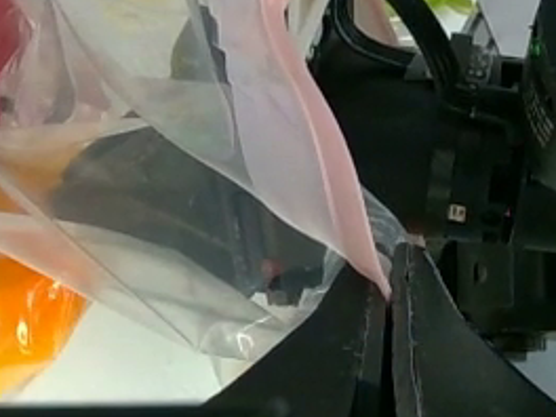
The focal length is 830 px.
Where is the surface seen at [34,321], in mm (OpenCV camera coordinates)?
(-85, 39, 305)

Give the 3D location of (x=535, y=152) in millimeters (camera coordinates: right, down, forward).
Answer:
(62, -13, 192)

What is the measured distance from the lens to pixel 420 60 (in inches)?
8.81

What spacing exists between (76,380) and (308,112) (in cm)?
27.2

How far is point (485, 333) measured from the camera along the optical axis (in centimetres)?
48.7

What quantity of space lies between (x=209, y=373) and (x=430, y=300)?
342 millimetres

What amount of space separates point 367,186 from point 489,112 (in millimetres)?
39

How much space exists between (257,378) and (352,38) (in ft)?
0.497

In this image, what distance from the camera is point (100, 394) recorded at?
389 mm

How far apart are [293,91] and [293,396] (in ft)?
0.235

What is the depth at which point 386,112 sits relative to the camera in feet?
0.734

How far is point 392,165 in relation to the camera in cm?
22.5

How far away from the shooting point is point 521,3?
0.706m

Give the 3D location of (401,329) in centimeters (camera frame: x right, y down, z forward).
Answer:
(1.5, 1.5, 10.2)

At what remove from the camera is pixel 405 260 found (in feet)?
0.434

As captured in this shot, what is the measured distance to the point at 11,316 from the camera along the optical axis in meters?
0.299

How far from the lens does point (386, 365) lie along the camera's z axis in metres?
0.092
